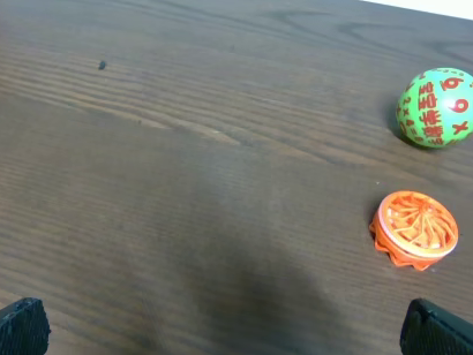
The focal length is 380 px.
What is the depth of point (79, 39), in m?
0.400
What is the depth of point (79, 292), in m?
0.220
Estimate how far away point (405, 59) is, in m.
0.432
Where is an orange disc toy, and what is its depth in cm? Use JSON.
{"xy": [414, 228], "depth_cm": 24.2}
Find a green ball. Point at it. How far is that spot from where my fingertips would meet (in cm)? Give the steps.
Where the fingertips would meet: at (215, 320), depth ~ 9.5 cm
Green ball: at (440, 111), depth ~ 29.1 cm
Ahead = object depth - fingertip depth = 29.1 - 9.5 = 19.6 cm
Right of the fingertips ~ 17.4 cm
Down from the fingertips ~ -9.4 cm
Total distance = sqrt(ahead**2 + right**2 + down**2) = sqrt(19.6**2 + 17.4**2 + (-9.4)**2) = 27.8 cm
